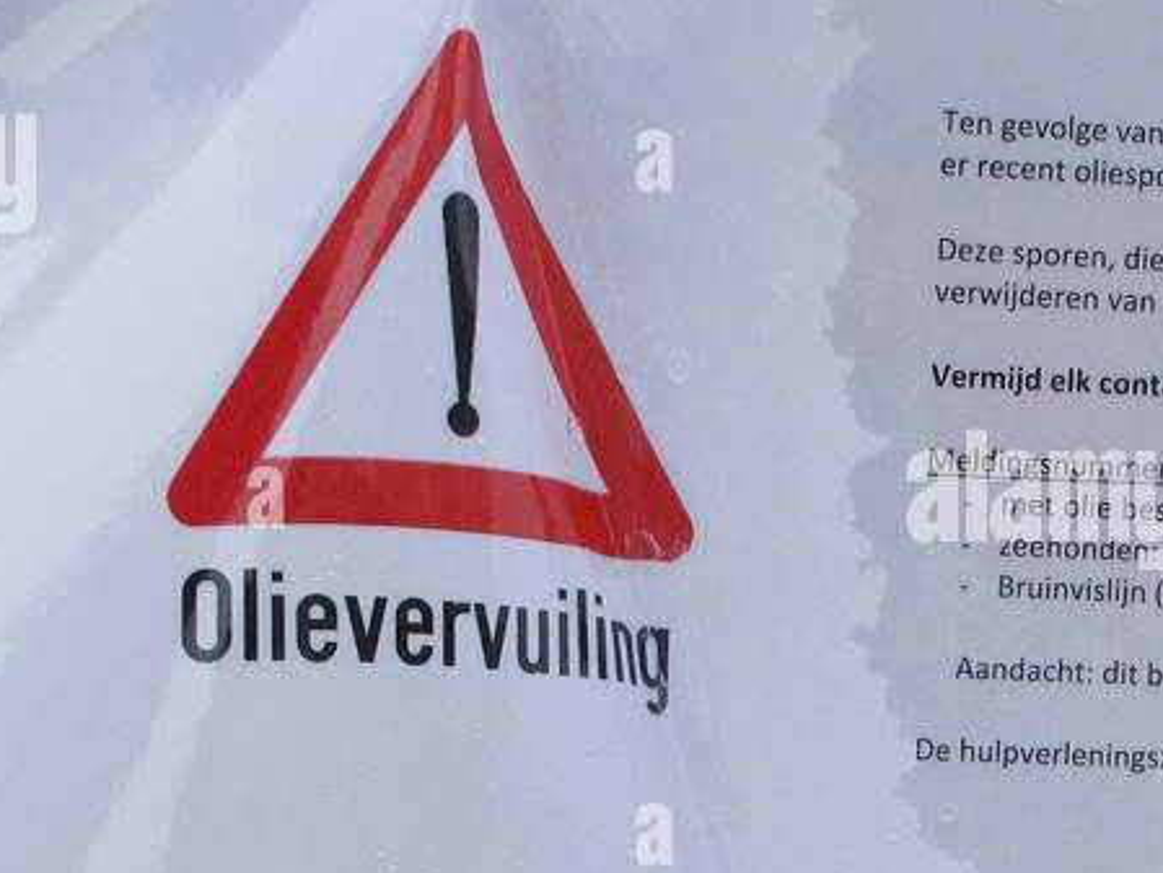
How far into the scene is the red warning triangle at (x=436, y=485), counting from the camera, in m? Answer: I'd estimate 0.510m.
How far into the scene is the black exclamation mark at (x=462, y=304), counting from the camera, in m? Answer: I'd estimate 0.517m.
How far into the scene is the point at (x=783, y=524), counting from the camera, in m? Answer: I'd estimate 0.528m.
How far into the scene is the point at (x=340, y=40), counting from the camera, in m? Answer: I'd estimate 0.526m.
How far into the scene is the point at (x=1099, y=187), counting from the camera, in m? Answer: I'd estimate 0.532m.
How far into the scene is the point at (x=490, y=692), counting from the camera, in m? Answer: I'd estimate 0.509m.
